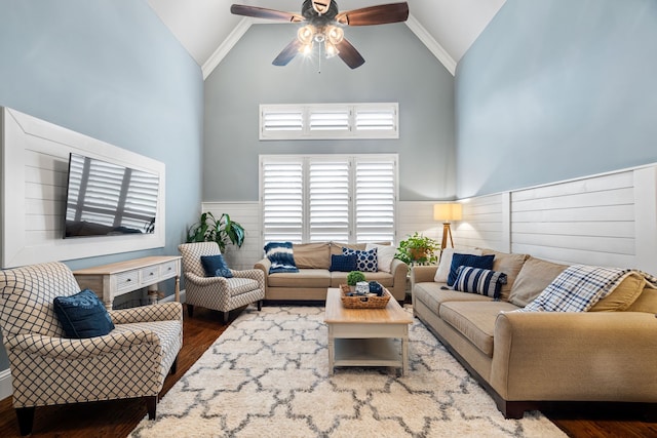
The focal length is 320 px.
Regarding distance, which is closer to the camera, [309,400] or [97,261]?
[309,400]

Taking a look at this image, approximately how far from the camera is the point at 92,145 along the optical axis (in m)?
2.95

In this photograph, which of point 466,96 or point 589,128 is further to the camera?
point 466,96

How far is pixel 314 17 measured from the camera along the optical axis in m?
2.89

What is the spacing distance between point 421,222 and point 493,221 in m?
1.48

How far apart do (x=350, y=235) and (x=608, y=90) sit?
3.68m

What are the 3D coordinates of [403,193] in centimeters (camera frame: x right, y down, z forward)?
(126, -43, 542)

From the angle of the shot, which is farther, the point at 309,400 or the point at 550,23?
the point at 550,23

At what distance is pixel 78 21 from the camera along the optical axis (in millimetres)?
2795

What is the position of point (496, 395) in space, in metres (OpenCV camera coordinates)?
(1.05, 1.11, 2.03)

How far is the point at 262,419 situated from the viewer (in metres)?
1.92

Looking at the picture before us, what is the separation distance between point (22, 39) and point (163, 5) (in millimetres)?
2172

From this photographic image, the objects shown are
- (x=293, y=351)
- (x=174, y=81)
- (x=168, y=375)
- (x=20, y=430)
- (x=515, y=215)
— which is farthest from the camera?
(x=174, y=81)

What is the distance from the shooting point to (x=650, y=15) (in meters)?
2.05

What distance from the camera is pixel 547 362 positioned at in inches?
73.1

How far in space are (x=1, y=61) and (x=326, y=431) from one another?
10.3 feet

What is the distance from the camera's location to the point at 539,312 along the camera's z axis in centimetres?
199

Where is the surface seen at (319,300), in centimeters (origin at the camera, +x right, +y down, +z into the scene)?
(-12, 110, 440)

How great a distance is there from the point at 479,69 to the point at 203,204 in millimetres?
4697

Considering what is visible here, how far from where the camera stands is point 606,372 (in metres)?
1.84

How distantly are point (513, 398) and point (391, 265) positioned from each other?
2.74m

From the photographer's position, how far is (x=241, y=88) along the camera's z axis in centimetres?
548

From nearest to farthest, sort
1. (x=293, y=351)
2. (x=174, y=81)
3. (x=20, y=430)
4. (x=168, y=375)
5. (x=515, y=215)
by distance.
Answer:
(x=20, y=430)
(x=168, y=375)
(x=293, y=351)
(x=515, y=215)
(x=174, y=81)
